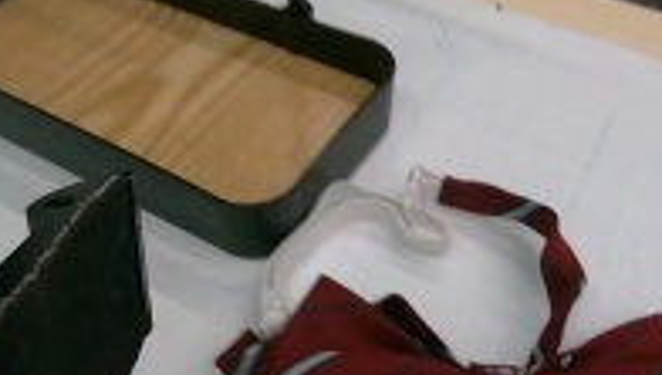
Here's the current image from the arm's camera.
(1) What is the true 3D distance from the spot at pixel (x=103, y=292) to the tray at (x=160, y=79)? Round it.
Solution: 9 inches.
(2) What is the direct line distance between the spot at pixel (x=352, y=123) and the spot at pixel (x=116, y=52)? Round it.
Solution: 5 inches.
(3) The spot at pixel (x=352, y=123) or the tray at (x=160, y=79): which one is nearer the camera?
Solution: The spot at pixel (x=352, y=123).
